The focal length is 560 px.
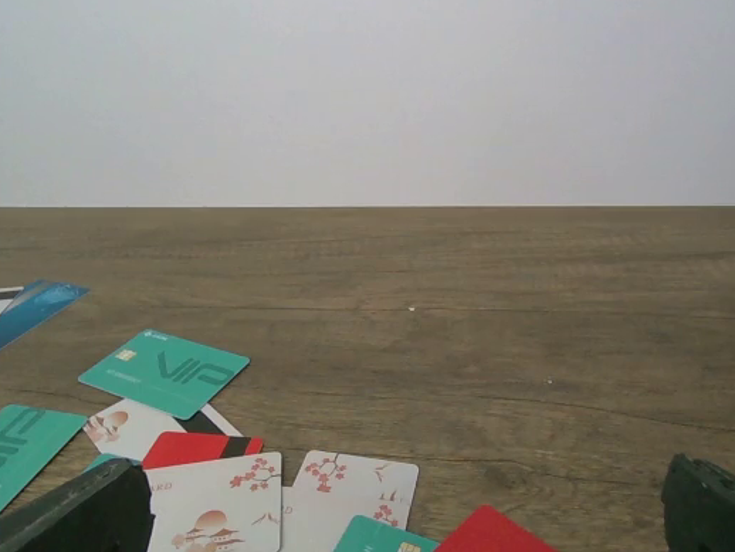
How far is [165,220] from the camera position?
0.519m

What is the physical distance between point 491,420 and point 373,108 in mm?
295

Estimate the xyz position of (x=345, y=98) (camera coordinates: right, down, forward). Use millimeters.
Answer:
(-18, -148, 468)

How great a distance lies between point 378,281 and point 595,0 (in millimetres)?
261

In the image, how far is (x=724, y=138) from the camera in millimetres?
437

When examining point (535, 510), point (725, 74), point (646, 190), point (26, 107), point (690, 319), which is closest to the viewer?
point (535, 510)

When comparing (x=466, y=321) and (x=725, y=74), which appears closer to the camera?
(x=466, y=321)

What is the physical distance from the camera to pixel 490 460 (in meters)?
0.251

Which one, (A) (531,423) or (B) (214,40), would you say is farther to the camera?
(B) (214,40)

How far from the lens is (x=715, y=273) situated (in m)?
0.375

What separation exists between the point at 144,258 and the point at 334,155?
0.596 feet

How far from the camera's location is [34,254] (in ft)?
1.553

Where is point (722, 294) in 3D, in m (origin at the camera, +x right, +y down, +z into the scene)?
(0.235, 0.012, 0.352)

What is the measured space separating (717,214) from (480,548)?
38.4 centimetres

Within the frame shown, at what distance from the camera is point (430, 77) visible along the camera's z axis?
448 millimetres

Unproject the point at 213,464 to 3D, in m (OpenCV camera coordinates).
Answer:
(-0.072, 0.089, 0.260)

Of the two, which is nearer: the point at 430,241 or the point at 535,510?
the point at 535,510

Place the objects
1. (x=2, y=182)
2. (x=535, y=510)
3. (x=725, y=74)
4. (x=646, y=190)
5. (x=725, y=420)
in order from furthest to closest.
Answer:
1. (x=2, y=182)
2. (x=646, y=190)
3. (x=725, y=74)
4. (x=725, y=420)
5. (x=535, y=510)

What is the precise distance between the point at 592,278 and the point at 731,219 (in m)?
0.167

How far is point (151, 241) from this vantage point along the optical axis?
481 mm

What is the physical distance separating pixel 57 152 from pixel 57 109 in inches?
1.67

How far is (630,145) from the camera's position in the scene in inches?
17.81

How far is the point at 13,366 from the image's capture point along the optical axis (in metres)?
0.341
